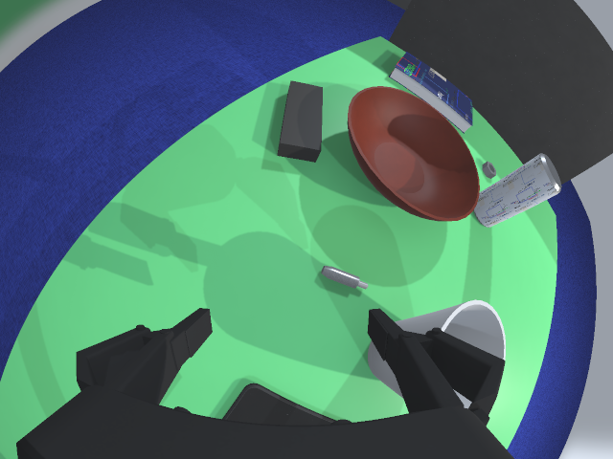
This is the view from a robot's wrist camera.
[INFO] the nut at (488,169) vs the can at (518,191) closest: can
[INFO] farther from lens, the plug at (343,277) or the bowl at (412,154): bowl
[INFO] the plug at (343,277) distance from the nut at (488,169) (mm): 336
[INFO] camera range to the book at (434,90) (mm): 331
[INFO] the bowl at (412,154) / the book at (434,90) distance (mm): 180
